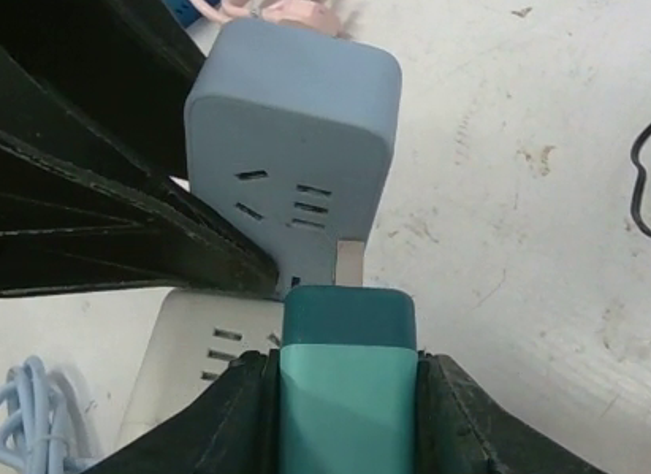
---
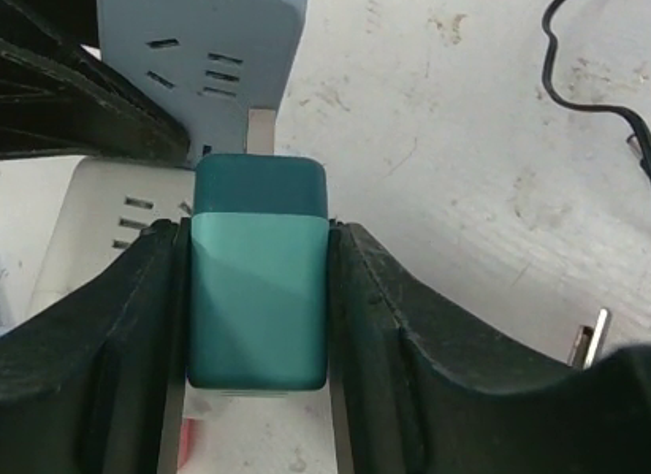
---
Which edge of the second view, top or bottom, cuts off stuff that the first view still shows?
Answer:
Top.
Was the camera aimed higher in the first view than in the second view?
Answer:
Yes.
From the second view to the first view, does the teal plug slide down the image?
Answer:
Yes.
